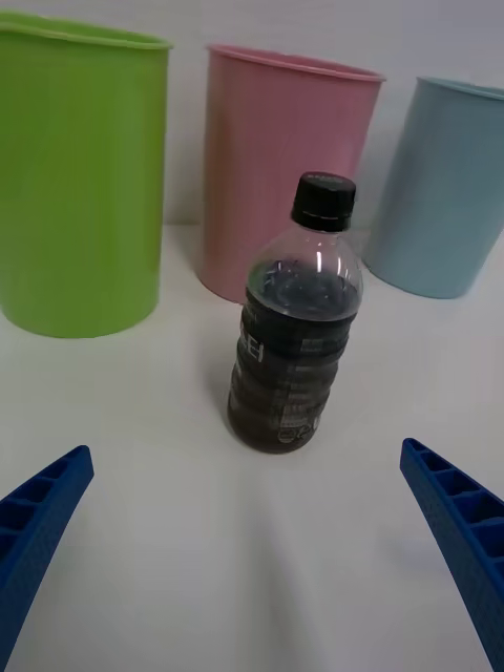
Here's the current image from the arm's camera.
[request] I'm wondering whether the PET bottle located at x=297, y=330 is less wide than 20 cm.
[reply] yes
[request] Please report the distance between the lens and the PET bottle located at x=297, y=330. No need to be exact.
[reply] 9 in
